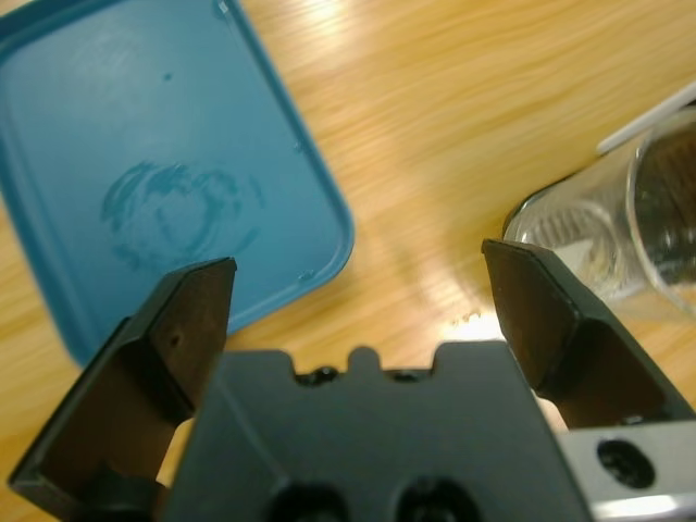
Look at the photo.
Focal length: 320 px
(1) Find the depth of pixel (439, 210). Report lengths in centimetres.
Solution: 20.7
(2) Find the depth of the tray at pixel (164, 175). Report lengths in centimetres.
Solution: 19.2
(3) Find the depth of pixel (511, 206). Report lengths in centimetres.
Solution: 21.1
